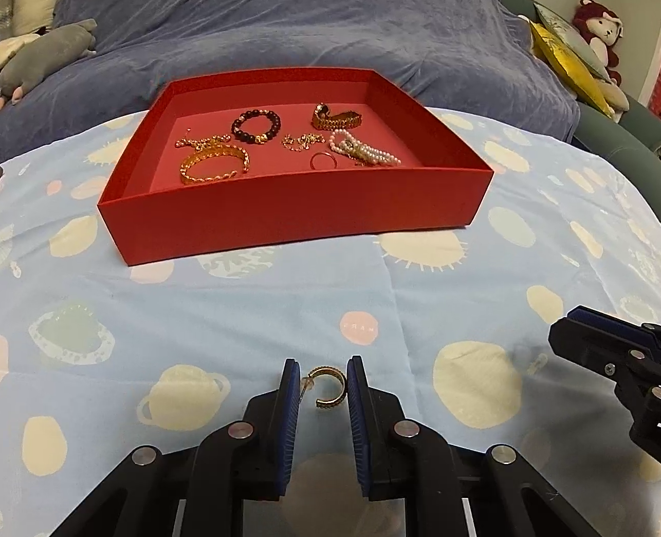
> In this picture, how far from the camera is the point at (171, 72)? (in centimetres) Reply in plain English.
The point at (171, 72) is at a depth of 61.2 centimetres.
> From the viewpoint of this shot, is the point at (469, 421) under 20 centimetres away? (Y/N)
Y.
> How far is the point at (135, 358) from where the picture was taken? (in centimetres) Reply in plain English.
The camera sees the point at (135, 358) at a depth of 13.3 centimetres.
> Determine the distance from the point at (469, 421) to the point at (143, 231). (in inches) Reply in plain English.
The point at (143, 231) lies at a distance from the point at (469, 421) of about 7.7 inches.
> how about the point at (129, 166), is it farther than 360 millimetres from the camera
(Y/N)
N.
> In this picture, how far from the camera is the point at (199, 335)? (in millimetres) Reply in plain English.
The camera sees the point at (199, 335) at a depth of 147 millimetres.
